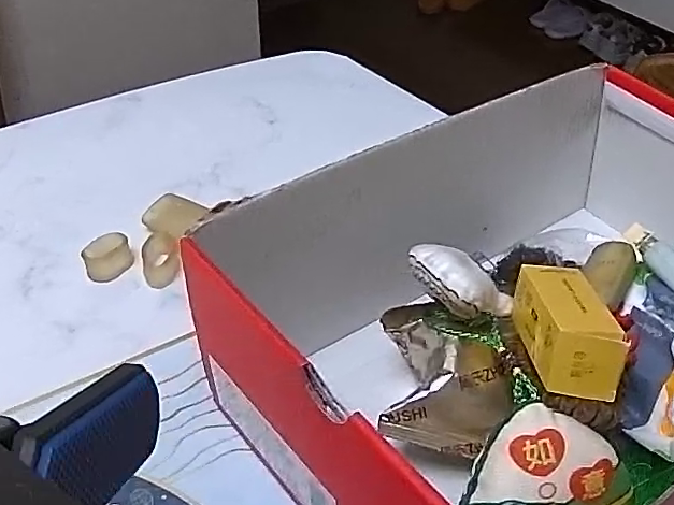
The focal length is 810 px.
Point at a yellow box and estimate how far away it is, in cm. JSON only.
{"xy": [578, 347], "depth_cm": 32.5}
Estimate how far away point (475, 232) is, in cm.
47.4
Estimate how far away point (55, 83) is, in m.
1.302
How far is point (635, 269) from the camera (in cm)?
42.0
